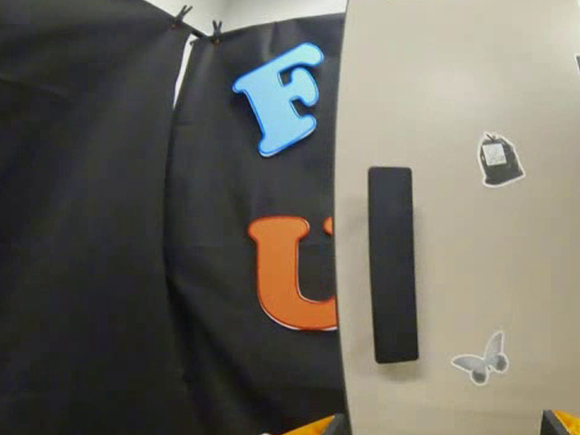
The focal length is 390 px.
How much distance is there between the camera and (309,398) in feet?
2.65

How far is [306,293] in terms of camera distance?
0.85m

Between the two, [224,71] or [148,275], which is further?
[224,71]

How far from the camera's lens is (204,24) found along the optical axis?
3.802 ft

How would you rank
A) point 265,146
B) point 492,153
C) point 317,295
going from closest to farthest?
point 492,153, point 317,295, point 265,146

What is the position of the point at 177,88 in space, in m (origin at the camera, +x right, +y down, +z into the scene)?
(-0.378, -0.432, 1.095)

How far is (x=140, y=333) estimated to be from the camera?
878 mm

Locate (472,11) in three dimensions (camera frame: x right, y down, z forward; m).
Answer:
(0.134, -0.211, 0.266)

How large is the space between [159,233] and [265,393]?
514mm

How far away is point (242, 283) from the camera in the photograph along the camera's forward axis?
0.91 meters

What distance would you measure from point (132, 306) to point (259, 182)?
1.535 ft

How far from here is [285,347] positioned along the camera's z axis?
847mm

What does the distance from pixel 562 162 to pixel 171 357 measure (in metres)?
0.98

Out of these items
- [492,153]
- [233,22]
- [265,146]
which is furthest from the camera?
[233,22]

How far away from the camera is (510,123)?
0.814 ft

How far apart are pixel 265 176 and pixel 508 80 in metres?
0.74

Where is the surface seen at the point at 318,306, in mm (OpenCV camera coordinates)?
(58, 221, 833)

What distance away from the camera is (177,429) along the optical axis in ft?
2.83

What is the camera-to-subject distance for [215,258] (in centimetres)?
95.3

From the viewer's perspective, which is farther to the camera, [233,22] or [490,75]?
[233,22]

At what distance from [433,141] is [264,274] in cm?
70.1

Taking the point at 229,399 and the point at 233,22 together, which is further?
the point at 233,22

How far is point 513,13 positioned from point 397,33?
0.12 meters
